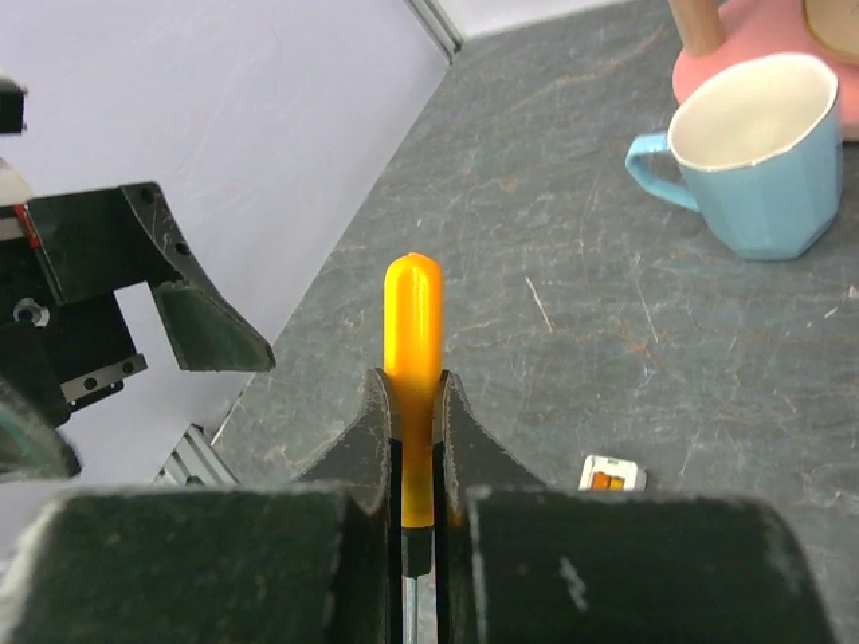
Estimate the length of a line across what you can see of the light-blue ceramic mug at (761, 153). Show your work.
Physical size: about 11.3 cm
Endpoints: (698, 90), (830, 222)
Apparent size = sqrt((830 - 698)^2 + (222 - 90)^2) = 187 px
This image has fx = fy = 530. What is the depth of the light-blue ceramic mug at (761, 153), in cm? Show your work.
Distance from the camera = focal length * physical size / apparent size = 530 * 11.3 / 187 = 32.0 cm
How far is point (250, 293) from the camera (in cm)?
75.8
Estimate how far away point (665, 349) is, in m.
0.370
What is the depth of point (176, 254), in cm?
26.2
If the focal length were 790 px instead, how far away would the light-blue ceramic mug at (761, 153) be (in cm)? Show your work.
Distance from the camera = focal length * physical size / apparent size = 790 * 11.3 / 187 = 47.7 cm
